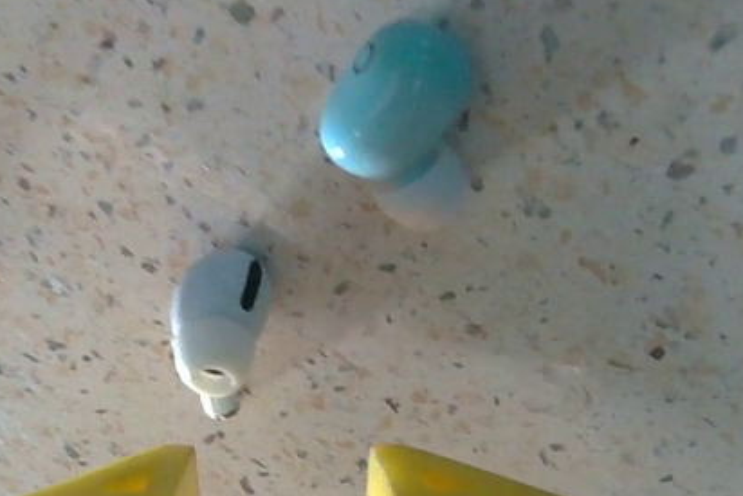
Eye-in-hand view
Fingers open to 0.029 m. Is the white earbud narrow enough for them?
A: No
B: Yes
B: Yes
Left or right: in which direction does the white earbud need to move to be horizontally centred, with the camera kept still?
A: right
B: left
A: right
